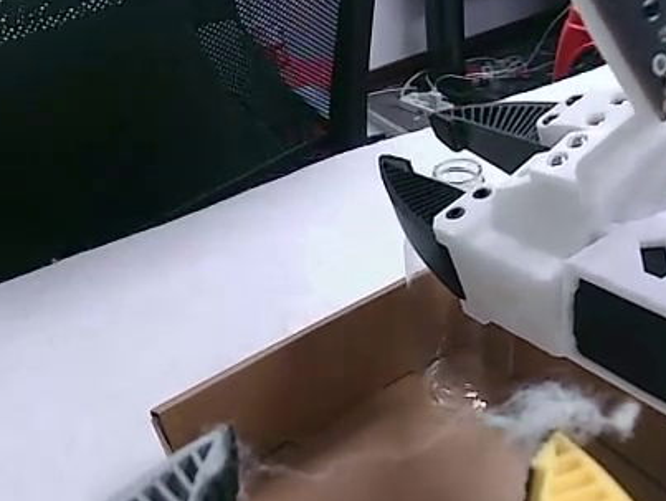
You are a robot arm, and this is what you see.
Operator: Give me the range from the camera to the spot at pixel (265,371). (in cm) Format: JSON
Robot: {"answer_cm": 29.7}
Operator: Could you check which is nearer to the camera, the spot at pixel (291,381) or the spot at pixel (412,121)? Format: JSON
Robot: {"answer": "spot at pixel (291,381)"}
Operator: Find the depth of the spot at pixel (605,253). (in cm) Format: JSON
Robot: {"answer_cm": 18.8}
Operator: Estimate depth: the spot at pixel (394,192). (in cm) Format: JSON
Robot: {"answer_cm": 24.9}
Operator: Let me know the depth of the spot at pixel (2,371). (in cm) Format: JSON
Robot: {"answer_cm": 38.1}
